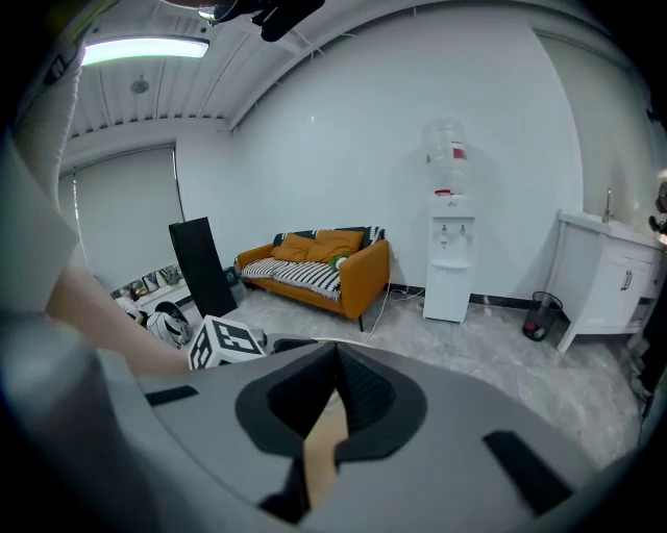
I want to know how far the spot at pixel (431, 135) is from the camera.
about 71 cm

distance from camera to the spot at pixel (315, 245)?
about 165 cm

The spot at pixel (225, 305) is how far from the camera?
about 159 cm

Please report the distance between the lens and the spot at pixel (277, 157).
about 182 cm

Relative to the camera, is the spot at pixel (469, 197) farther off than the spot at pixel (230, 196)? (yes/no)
no

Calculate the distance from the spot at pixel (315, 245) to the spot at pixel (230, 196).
about 209 cm

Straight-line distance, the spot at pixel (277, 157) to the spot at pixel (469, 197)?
about 220 cm

